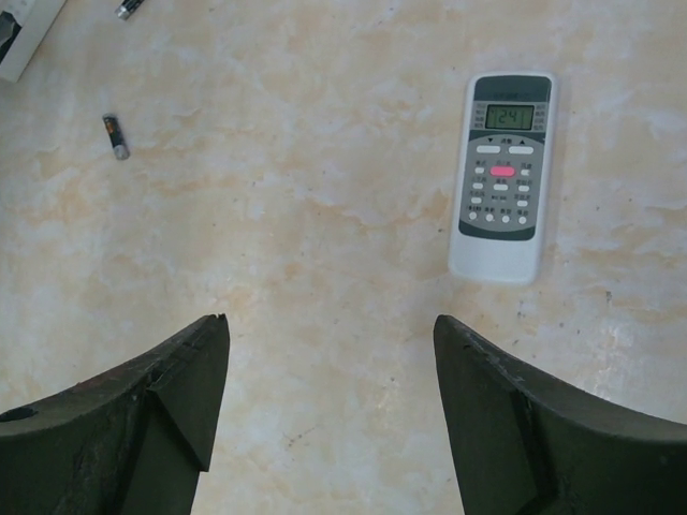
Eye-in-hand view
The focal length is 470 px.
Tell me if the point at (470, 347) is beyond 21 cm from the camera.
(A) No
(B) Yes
A
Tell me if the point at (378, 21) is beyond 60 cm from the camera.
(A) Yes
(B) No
B
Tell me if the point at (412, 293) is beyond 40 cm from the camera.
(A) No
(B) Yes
A
